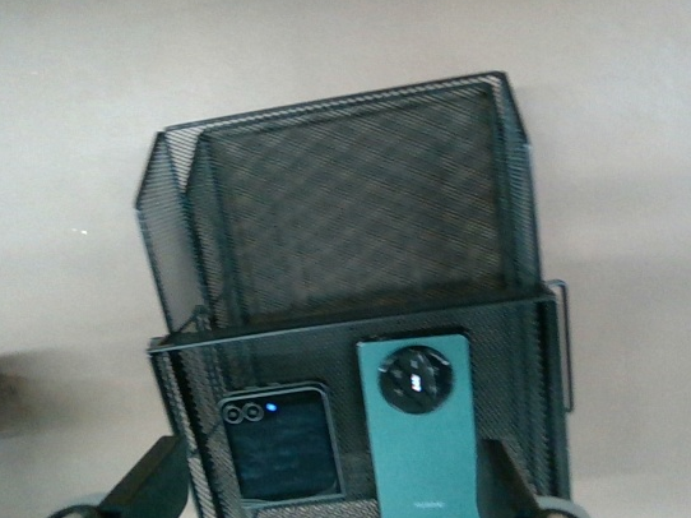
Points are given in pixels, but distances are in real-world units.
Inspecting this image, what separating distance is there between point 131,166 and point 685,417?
0.551 m

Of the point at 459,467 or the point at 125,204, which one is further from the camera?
the point at 125,204

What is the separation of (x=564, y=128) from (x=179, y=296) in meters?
0.325

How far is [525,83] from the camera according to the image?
15.40 inches

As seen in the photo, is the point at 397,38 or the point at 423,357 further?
the point at 397,38

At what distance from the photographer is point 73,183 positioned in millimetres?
449

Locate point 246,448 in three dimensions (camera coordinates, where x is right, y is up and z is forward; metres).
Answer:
(-0.066, -0.126, 0.328)

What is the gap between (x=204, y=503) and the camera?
13.40 inches

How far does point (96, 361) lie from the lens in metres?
0.486

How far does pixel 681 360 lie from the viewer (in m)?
0.425

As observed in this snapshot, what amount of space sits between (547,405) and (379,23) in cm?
31.2

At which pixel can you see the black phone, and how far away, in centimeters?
(279, 442), 32.5 centimeters

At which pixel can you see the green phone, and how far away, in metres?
(420, 439), 0.316 metres

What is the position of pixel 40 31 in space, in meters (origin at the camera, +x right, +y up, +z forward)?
(-0.253, 0.189, 0.423)

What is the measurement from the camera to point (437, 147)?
1.333 feet

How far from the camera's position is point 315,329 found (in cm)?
29.2

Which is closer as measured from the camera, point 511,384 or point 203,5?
point 511,384

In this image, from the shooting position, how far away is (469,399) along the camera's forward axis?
30.7 centimetres

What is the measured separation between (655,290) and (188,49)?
447 millimetres
